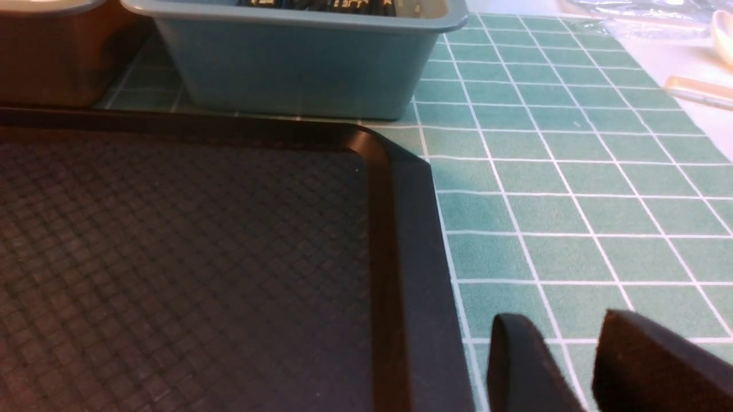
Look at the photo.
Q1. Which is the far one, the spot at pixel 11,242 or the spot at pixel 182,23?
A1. The spot at pixel 182,23

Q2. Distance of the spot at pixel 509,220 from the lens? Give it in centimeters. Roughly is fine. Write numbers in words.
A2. Thirty-four centimetres

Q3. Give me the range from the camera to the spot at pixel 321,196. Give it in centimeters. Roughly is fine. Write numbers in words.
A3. Thirty-three centimetres

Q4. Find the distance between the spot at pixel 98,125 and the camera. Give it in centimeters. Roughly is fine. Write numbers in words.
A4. Thirty-six centimetres

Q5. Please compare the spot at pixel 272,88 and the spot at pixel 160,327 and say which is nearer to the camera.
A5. The spot at pixel 160,327

